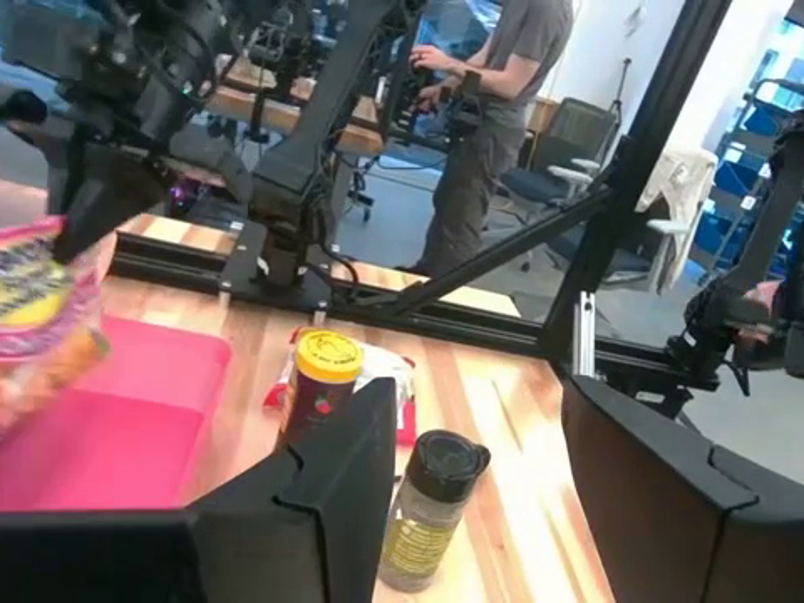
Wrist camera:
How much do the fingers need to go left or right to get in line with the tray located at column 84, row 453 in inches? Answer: Measured sideways from the fingers, the position of the tray located at column 84, row 453 is 10 inches left.
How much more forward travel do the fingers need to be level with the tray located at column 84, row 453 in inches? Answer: The along-axis distance from the fingertips to the tray located at column 84, row 453 works out to 9 inches.
